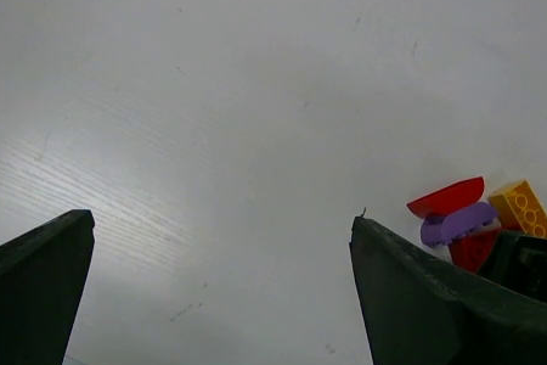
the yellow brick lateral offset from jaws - right by 25.9 centimeters
